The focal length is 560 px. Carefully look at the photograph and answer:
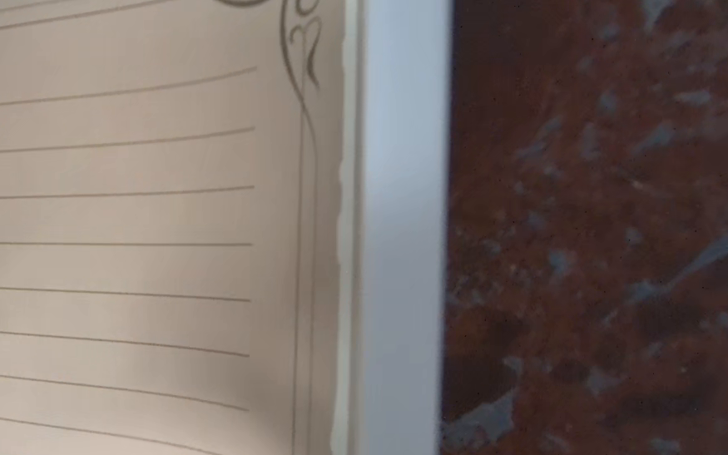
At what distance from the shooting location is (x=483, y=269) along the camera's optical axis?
0.430ft

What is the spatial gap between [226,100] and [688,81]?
3.51 inches

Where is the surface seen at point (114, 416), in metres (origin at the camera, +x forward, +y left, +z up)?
(0.132, 0.064, -0.046)

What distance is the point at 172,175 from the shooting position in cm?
13.4

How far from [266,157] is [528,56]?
55 millimetres

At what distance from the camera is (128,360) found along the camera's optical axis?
0.133 meters

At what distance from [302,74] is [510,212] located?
5.2 centimetres

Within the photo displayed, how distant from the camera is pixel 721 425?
12.6 centimetres

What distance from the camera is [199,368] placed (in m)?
0.130

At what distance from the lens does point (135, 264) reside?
0.440 ft

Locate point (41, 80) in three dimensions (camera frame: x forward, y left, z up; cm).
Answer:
(14.0, 8.5, 3.8)

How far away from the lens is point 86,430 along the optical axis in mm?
133

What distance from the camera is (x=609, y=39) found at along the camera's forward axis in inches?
5.20

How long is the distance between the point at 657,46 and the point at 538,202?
0.105 feet

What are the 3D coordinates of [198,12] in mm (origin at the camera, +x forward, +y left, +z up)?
(136, 40, 47)

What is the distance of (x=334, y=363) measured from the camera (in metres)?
0.125

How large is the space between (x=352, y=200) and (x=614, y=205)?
0.050 metres

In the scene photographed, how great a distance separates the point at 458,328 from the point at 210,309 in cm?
5.6
